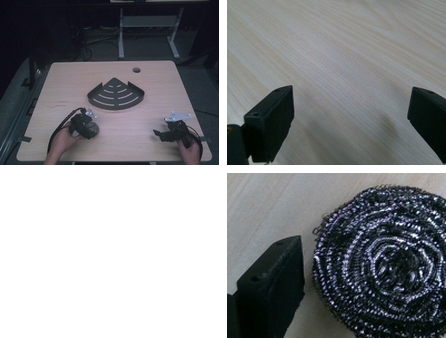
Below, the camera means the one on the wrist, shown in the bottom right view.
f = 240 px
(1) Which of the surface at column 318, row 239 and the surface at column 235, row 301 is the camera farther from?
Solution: The surface at column 318, row 239 is further.
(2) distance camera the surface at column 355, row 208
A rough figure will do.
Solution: 3 inches, roughly.
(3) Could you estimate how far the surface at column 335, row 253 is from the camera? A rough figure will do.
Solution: It's 3 inches away.
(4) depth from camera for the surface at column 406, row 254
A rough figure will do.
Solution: Roughly 3 inches.
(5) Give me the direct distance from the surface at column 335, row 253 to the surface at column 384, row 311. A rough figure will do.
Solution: 1 inch
